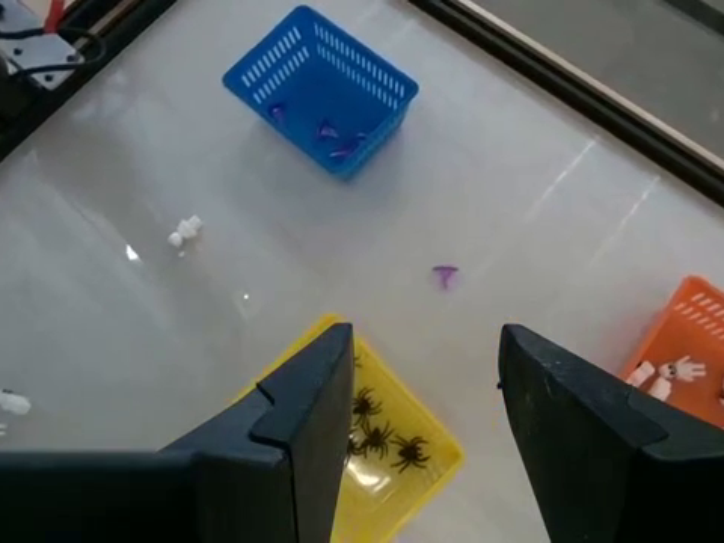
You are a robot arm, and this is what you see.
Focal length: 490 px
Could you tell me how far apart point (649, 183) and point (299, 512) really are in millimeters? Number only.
487
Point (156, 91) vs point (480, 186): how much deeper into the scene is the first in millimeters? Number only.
72
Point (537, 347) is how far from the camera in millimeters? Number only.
91
